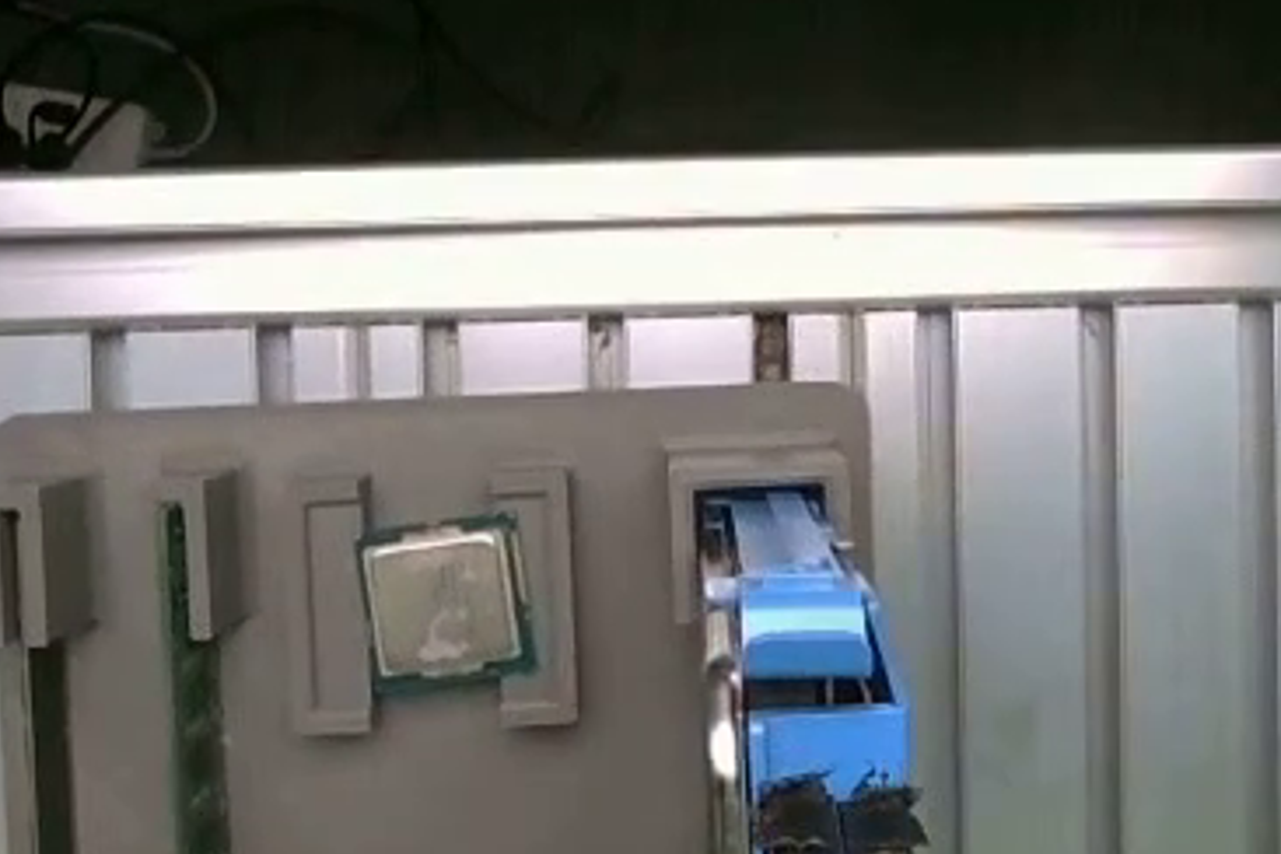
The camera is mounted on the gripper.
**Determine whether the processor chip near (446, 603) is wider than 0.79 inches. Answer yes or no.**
yes

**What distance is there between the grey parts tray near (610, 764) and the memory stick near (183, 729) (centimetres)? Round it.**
10 centimetres

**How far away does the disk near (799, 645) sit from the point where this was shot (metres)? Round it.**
0.18 metres

